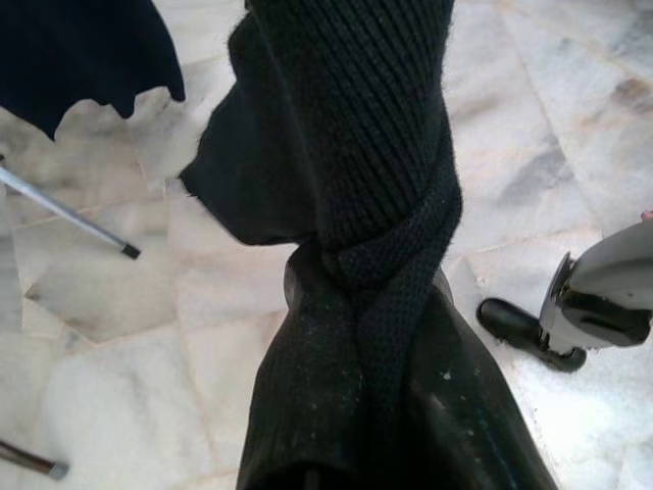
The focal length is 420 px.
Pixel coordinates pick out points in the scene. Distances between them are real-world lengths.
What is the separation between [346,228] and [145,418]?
82.3 centimetres

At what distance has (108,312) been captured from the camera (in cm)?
81.8

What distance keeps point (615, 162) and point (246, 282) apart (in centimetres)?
78.6

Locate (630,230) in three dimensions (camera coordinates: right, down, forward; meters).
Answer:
(0.243, -0.011, 0.333)

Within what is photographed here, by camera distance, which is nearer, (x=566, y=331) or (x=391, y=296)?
(x=391, y=296)

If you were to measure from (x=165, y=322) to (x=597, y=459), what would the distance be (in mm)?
779

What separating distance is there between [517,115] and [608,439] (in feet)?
2.10

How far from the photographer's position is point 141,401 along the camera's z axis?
75.6 centimetres

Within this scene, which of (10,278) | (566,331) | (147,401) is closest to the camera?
(566,331)

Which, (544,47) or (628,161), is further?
(544,47)

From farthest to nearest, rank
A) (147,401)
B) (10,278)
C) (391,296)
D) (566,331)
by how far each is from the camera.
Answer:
(10,278) → (147,401) → (566,331) → (391,296)

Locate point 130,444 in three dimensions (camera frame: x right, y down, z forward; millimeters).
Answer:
(-354, 356, 733)

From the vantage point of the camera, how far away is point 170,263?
0.84m

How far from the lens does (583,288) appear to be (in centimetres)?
39.3

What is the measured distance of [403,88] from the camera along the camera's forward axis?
0.06 m

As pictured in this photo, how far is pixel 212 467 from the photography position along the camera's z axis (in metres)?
0.71

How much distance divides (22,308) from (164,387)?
1.167ft

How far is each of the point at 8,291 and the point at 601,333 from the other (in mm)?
1035

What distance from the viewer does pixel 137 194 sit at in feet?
2.96

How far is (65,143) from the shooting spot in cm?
95.7

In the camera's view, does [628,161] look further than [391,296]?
Yes

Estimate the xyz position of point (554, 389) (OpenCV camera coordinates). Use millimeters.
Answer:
(378, 244, 691)

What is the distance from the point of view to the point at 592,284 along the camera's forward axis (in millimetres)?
378
